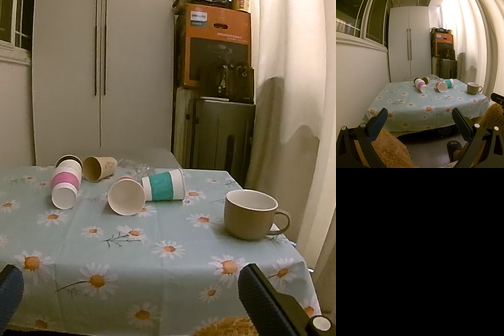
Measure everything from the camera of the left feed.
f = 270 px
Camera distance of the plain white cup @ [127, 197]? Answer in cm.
Close to 53.4 centimeters.
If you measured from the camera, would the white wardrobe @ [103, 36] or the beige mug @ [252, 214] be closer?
It looks like the beige mug is nearer.
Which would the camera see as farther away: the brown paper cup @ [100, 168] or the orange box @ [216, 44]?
The orange box is the farther one.
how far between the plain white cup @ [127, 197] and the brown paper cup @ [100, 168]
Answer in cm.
Estimated: 22.1 centimeters.
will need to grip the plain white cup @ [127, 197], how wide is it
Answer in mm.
Maybe 75 millimeters.
